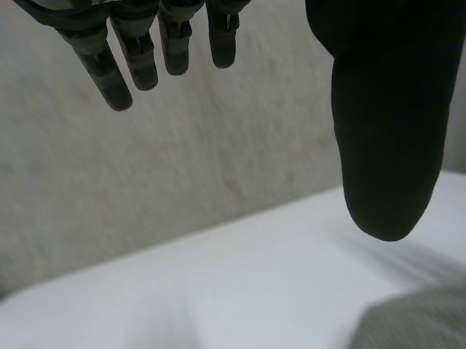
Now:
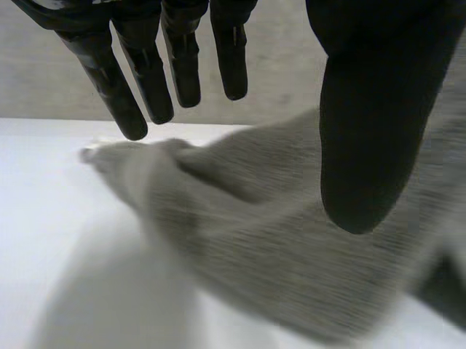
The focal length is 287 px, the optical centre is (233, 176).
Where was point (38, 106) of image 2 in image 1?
[85, 251]
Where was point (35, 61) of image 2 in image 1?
[75, 216]
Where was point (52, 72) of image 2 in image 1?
[91, 220]
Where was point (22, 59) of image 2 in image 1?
[65, 218]
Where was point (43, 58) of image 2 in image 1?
[82, 211]
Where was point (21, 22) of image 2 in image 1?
[60, 190]
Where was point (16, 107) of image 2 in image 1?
[66, 259]
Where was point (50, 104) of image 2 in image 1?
[94, 246]
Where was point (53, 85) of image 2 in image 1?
[94, 230]
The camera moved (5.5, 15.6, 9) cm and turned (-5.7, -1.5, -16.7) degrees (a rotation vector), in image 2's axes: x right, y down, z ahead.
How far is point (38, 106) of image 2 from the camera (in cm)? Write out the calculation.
In image 1: (85, 251)
Lens distortion: small
Corrected for the turn = (85, 251) rotated by (5.7, 1.5, 16.7) degrees = (85, 178)
Shift in y = 178 − 106 = 72 px
Pixels from centre = 178 − 176 = 2 px
Depth = (focal length × move down − pixels from centre × move ahead) ÷ shift = (287 × 15.6 − 2 × 9) ÷ 72 = (4477.2 − 18) ÷ 72 = 4459.2 ÷ 72 = 61.9 cm
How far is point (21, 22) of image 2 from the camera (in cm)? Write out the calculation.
In image 1: (60, 190)
Lens distortion: small
Corrected for the turn = (60, 190) rotated by (5.7, 1.5, 16.7) degrees = (76, 113)
Shift in y = 113 − 22 = 91 px
Pixels from centre = 113 − 176 = -63 px
Depth = (focal length × move down − pixels from centre × move ahead) ÷ shift = (287 × 15.6 − (-63) × 9) ÷ 91 = (4477.2 − (-567)) ÷ 91 = 5044.2 ÷ 91 = 55.4 cm
